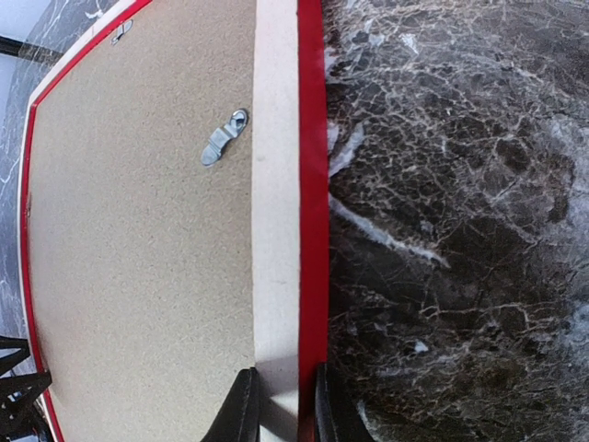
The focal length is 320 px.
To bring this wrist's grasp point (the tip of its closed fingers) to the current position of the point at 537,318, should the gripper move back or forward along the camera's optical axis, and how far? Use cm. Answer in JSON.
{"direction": "back", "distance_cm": 2.7}

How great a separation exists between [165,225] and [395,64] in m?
0.109

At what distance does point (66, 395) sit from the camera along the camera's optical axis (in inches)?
8.31

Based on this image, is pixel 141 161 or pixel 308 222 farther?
pixel 141 161

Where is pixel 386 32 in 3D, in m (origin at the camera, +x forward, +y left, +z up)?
(0.089, -0.033, 0.063)

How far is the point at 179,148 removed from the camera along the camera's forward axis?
4.94 inches

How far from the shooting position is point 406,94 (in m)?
0.087

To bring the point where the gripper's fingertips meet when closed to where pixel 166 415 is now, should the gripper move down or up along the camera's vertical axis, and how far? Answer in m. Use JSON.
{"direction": "down", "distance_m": 0.048}

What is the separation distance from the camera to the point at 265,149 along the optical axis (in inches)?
3.53

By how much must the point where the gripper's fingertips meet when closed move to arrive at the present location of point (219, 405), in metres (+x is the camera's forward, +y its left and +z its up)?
(0.021, 0.028, -0.025)

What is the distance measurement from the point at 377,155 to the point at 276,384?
0.076 m

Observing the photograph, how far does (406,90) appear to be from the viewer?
0.087 meters

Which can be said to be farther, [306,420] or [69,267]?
[69,267]

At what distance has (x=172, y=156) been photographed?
12.8 cm

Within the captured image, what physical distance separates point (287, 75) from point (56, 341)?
0.911ft

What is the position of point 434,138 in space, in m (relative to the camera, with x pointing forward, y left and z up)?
(0.083, -0.043, 0.024)

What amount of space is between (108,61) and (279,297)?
18.6 cm

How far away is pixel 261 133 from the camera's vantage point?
0.090m

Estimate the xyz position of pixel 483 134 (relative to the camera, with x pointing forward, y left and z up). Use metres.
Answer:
(0.076, -0.056, 0.025)

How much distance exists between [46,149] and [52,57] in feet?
0.528

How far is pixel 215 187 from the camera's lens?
11.5 centimetres

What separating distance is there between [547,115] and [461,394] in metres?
0.087

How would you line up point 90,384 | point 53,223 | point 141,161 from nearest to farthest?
1. point 141,161
2. point 90,384
3. point 53,223

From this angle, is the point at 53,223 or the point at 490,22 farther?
the point at 53,223

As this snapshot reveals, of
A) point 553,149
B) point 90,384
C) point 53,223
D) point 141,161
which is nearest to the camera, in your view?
point 553,149

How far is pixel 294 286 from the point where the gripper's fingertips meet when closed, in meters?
0.036

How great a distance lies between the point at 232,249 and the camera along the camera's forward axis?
0.363 feet
